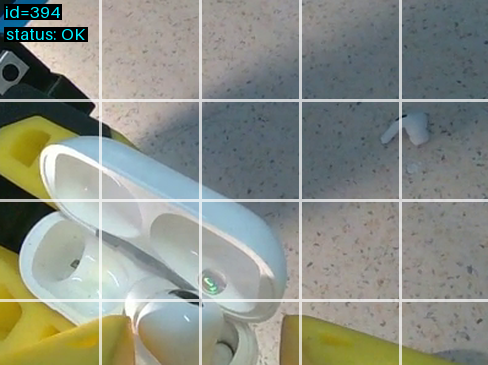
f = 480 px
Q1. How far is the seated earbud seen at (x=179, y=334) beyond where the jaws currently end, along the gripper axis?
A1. 0.6 cm

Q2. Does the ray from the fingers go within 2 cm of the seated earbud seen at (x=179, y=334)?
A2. yes

